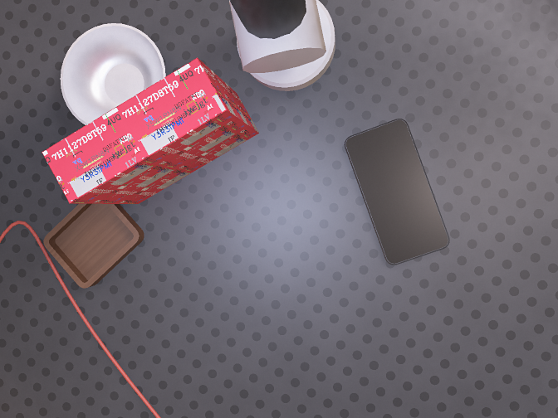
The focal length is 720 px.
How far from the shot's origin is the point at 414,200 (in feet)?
2.75

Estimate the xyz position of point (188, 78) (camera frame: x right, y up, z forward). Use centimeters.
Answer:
(-8.3, 12.0, 65.8)

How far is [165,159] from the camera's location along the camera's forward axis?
2.355ft

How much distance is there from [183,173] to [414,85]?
0.29 meters

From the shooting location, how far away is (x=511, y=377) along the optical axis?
83.4 cm

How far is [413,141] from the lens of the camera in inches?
33.00

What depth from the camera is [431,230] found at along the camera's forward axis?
0.83m

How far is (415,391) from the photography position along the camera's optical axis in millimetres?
846

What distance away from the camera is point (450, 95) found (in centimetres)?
84.0

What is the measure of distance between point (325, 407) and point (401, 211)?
0.25m

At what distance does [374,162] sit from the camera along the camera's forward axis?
0.84 m

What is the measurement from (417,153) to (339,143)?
3.60 inches

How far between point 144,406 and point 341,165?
1.255 ft

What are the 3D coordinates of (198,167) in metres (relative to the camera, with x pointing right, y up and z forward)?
(-0.097, 0.050, 0.869)
